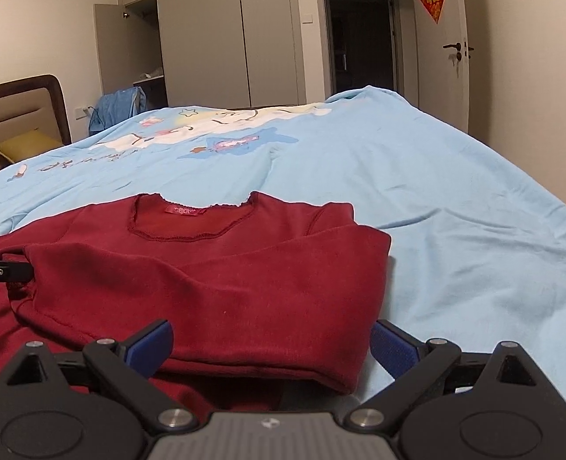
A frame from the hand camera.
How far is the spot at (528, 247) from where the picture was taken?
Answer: I'd say 0.24m.
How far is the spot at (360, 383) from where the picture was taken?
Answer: I'd say 0.16m.
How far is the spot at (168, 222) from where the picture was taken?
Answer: I'd say 0.37m.
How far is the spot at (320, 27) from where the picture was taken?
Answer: I'd say 2.36m.
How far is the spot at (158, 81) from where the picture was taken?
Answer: I'd say 2.90m.
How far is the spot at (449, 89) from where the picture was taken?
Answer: I'd say 1.88m.
